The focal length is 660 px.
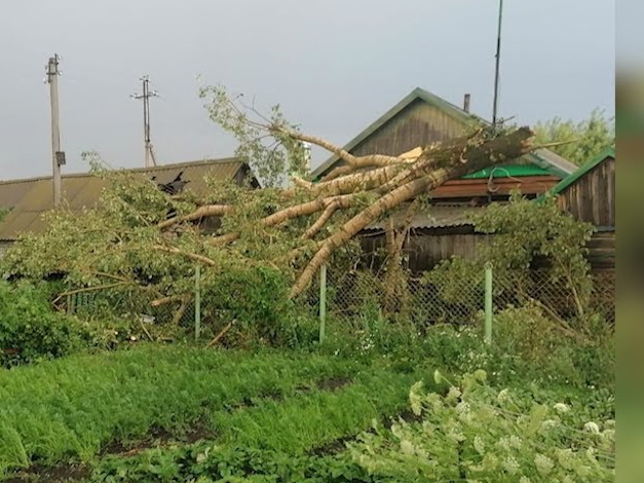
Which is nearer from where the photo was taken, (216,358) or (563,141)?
(216,358)

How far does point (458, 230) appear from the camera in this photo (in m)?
9.87

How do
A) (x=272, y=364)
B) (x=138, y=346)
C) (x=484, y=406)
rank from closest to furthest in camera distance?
(x=484, y=406) → (x=272, y=364) → (x=138, y=346)

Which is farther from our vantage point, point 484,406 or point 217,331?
point 217,331

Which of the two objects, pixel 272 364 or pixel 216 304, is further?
pixel 216 304

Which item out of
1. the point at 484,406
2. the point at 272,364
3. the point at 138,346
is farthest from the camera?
the point at 138,346

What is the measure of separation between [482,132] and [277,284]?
3541 mm

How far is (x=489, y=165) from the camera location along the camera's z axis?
9928mm

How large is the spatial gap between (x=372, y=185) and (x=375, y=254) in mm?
999

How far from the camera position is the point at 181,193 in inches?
397

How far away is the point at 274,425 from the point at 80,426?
4.56 feet

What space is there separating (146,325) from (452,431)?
20.6 feet

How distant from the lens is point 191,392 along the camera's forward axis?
18.8ft

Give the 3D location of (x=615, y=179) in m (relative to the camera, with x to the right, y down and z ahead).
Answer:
(0.27, -0.06, 0.68)

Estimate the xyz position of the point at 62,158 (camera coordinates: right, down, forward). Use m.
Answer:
(-6.12, -1.96, 14.83)

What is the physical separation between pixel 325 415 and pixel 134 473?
1.69 metres

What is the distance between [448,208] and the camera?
34.7 feet

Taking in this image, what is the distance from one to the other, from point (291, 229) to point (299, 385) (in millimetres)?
3383

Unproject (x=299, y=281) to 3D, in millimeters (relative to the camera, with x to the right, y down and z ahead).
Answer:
(-337, 536, 9033)

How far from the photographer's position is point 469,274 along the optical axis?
8629mm

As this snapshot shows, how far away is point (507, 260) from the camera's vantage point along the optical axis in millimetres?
8432

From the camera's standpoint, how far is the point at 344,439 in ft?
15.7

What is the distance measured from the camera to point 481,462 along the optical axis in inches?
130
